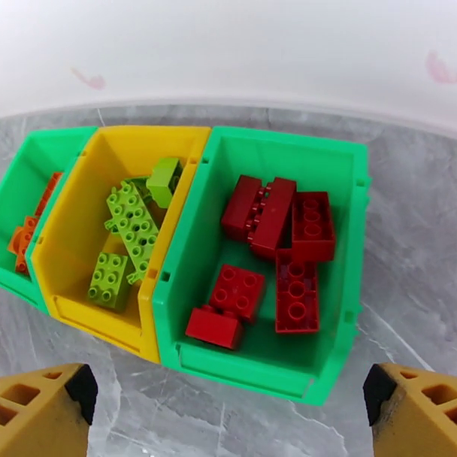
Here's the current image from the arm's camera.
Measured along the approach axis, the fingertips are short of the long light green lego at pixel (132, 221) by 18 centimeters.
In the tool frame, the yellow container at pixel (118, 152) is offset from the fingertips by 11 centimeters left, 2 centimeters up and 24 centimeters forward.
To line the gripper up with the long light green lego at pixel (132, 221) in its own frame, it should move 8 centimeters left and 3 centimeters down.
